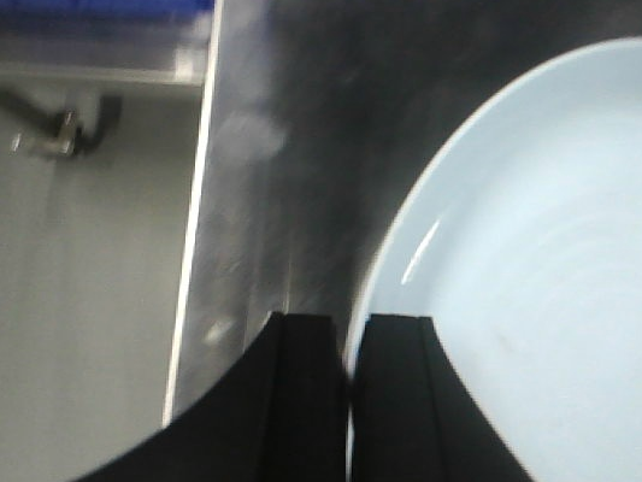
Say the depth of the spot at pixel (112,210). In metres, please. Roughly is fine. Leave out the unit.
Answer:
1.08
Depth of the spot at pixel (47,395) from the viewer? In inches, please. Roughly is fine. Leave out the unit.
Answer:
41
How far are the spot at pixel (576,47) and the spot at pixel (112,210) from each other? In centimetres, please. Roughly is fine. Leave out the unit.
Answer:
99
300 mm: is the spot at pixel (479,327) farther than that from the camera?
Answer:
Nope
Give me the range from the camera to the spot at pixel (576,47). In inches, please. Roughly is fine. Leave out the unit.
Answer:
8
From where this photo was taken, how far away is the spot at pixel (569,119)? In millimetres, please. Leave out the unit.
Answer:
167
